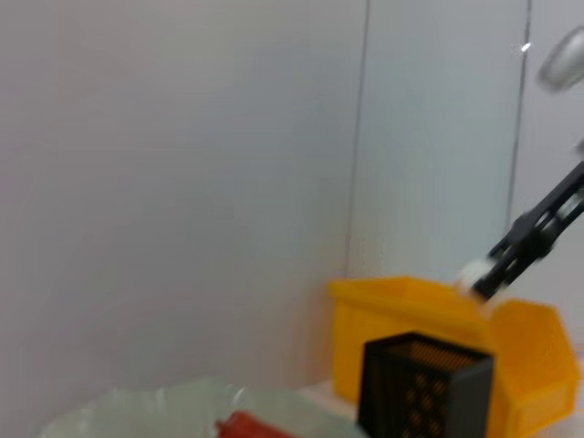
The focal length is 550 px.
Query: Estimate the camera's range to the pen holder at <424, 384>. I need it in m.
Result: 0.375 m
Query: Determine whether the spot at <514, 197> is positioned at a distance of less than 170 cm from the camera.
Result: yes
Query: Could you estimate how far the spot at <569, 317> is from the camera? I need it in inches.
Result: 33.9 in
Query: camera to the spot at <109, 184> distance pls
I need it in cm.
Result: 45.1 cm
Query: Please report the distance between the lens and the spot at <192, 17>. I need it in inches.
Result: 19.2 in
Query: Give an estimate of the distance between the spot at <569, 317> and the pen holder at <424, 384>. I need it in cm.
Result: 59.6 cm
